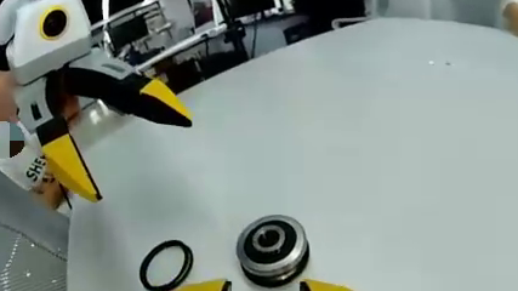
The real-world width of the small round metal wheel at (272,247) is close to 3.9 centimeters.
